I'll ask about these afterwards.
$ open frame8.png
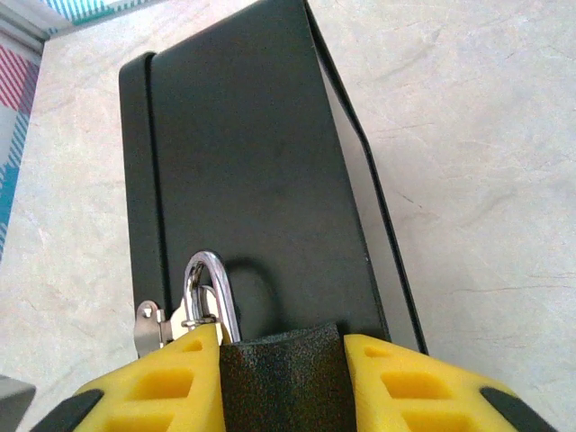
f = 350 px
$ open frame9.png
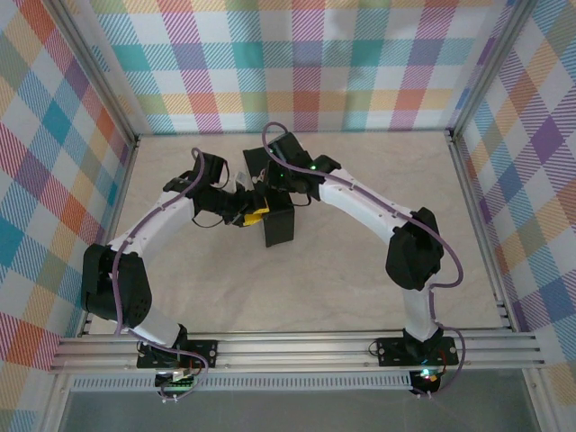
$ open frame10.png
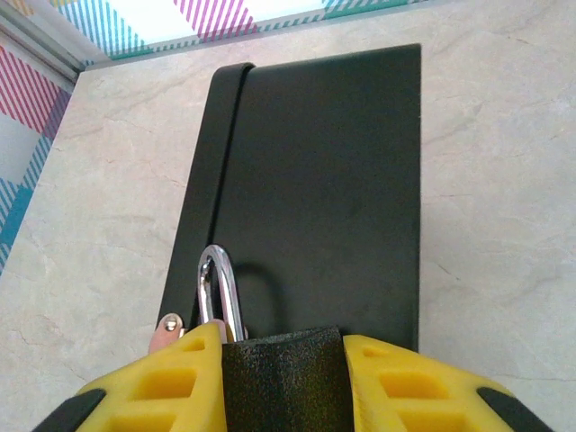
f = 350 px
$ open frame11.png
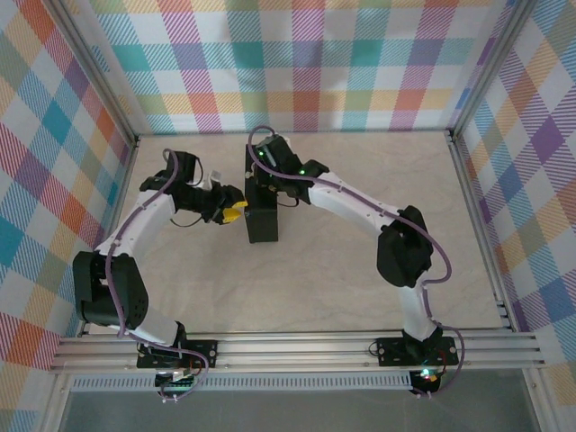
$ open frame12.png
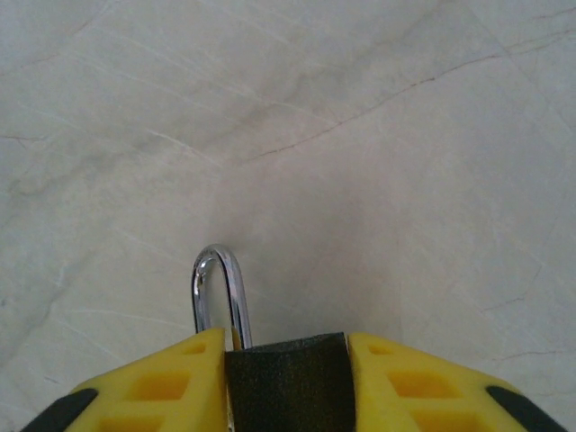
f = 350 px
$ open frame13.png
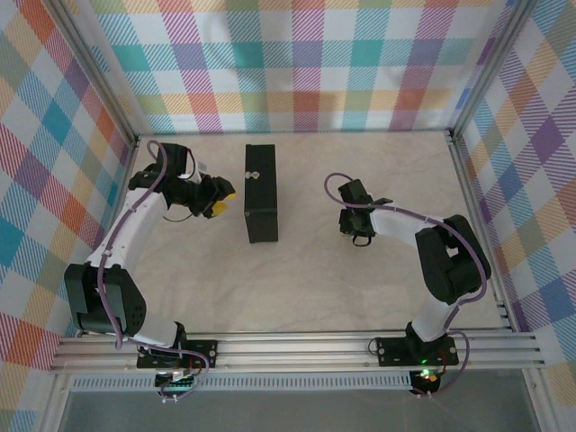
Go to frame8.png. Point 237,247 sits 0.119m from the camera.
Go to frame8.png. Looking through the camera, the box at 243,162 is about 0.124m away.
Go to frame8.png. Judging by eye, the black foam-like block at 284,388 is 0.074m from the camera.
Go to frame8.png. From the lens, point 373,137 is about 0.287m away.
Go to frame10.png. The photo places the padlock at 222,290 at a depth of 0.102m.
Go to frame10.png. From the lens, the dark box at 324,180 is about 0.121m away.
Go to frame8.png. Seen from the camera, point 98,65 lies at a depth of 0.460m.
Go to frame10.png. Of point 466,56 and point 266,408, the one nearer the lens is point 266,408.
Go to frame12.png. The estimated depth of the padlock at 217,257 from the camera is 0.108m.
